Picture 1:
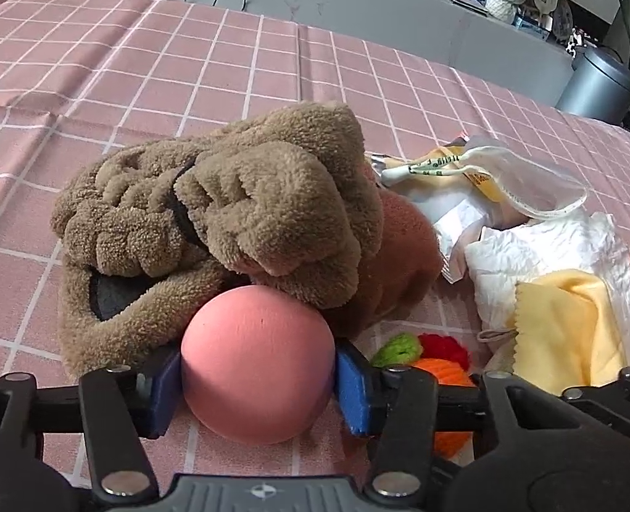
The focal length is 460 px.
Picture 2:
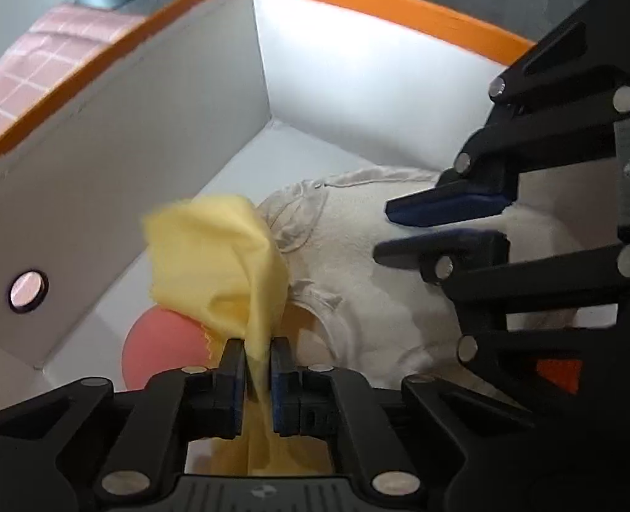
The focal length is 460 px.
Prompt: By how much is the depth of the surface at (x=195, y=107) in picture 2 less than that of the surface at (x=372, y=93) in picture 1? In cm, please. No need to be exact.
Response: 16 centimetres

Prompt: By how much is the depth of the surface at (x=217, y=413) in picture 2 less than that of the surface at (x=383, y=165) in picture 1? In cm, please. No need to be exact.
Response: 21 centimetres

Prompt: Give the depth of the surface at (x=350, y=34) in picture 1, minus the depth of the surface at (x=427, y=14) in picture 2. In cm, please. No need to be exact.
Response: 122 centimetres

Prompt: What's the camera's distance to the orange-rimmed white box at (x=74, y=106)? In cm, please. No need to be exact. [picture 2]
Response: Approximately 17 centimetres

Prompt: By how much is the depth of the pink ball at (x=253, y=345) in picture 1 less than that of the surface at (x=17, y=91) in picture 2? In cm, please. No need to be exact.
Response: 18 centimetres

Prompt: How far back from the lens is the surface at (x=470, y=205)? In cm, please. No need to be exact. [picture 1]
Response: Approximately 27 centimetres

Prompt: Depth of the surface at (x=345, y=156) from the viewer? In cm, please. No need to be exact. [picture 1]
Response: Approximately 17 centimetres

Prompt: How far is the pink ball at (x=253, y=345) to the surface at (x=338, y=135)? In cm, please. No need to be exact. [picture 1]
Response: Approximately 9 centimetres

